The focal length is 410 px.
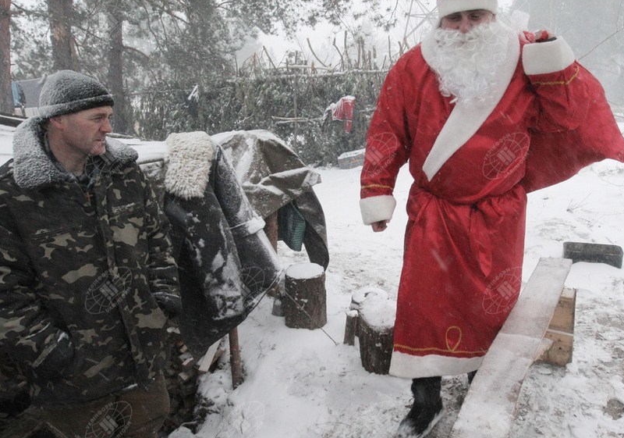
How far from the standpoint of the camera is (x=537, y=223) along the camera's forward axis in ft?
18.5

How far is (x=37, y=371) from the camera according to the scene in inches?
64.0

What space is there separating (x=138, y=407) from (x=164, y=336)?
368 mm

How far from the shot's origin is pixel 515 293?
2.16m

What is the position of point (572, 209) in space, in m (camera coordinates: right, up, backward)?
(3.65, 0.13, -5.94)

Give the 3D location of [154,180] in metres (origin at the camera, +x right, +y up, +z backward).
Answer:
(-0.98, 0.24, -2.54)

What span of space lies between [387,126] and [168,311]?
1430 millimetres

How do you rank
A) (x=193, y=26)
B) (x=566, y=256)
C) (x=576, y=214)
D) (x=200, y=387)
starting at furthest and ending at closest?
(x=193, y=26)
(x=576, y=214)
(x=566, y=256)
(x=200, y=387)

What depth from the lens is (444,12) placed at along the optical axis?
1939 millimetres

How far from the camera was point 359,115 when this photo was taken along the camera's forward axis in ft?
35.6

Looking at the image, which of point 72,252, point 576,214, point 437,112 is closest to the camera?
point 72,252

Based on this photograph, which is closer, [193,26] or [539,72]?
[539,72]

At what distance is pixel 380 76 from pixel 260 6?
364 centimetres

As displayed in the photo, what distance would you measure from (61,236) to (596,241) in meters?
5.53

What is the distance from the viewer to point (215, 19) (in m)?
11.3

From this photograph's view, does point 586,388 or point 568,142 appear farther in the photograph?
point 586,388

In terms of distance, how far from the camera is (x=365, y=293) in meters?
3.45

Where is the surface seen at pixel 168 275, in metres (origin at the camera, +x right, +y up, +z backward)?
(-0.70, -0.27, -1.99)

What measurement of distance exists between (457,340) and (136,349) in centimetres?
151

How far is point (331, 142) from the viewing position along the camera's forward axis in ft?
35.5

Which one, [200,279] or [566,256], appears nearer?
[200,279]

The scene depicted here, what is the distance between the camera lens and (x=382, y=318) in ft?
9.33

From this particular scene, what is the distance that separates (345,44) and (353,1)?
11.6 feet
